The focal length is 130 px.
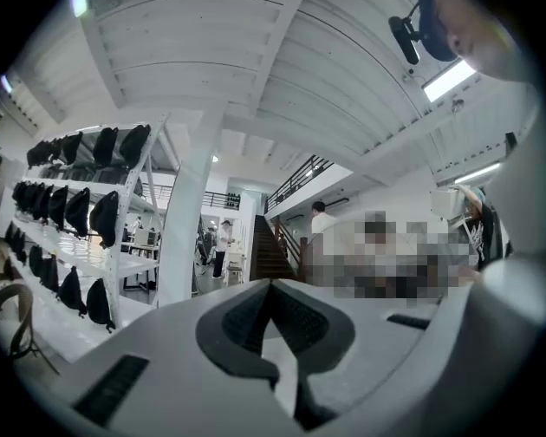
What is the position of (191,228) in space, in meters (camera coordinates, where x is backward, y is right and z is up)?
(-0.889, -0.619, -0.077)

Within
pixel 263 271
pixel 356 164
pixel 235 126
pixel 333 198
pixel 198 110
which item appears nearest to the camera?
pixel 198 110

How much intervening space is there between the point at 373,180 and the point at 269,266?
3.48 meters

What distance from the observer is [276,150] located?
6125 mm

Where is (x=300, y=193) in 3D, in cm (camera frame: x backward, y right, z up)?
(-386.1, 82.7, 74.8)

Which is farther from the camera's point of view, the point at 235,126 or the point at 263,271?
the point at 263,271

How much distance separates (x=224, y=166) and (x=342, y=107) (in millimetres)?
6566

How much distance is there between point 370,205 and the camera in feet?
9.52

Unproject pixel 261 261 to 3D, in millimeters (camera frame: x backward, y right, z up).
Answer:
(-3694, -339, -1256)

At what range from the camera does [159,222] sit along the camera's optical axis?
2.575ft

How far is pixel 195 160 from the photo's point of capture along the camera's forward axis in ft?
3.15

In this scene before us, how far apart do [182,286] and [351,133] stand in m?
2.61

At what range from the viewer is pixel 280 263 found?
3.80 metres

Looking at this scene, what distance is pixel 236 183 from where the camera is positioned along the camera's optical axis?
281.44 inches

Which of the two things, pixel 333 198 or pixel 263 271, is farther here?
pixel 333 198

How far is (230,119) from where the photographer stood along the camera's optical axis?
122.5 centimetres

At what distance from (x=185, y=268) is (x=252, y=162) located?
23.950ft

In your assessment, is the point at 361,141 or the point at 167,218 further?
the point at 361,141

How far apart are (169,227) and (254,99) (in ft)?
4.76

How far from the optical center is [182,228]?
856 millimetres

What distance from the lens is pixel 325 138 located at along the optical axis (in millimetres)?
1648

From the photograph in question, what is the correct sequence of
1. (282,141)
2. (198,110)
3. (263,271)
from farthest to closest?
(263,271)
(282,141)
(198,110)

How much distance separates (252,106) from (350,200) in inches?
138.00
